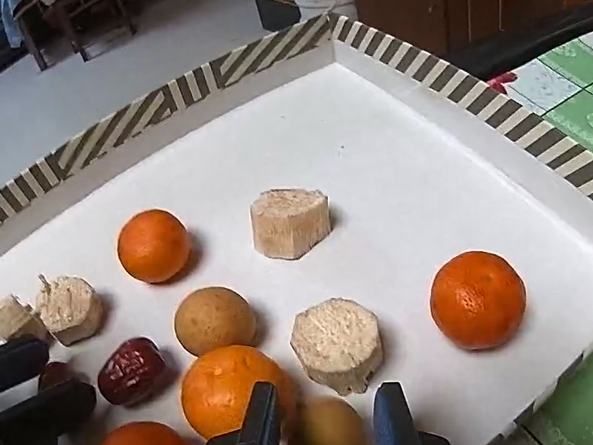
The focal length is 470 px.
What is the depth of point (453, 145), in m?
0.214
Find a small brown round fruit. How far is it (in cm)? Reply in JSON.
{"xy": [329, 440], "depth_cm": 12.1}
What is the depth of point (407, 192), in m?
0.201
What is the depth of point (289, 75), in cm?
26.0
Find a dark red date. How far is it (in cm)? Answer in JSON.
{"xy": [132, 375], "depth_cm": 15.3}
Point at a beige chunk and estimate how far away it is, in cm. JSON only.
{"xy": [291, 222], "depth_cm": 17.8}
